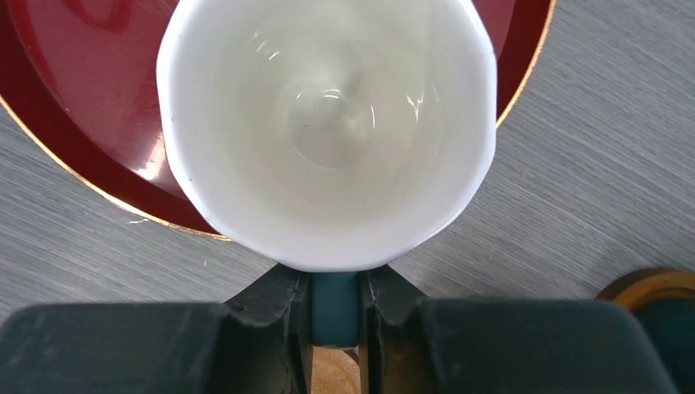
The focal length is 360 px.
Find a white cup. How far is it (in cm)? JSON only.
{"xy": [326, 94], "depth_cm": 12.0}
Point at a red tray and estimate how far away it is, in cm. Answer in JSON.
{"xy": [78, 44], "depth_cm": 19.2}
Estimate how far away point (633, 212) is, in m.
0.229
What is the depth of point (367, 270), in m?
0.101
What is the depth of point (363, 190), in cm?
11.1
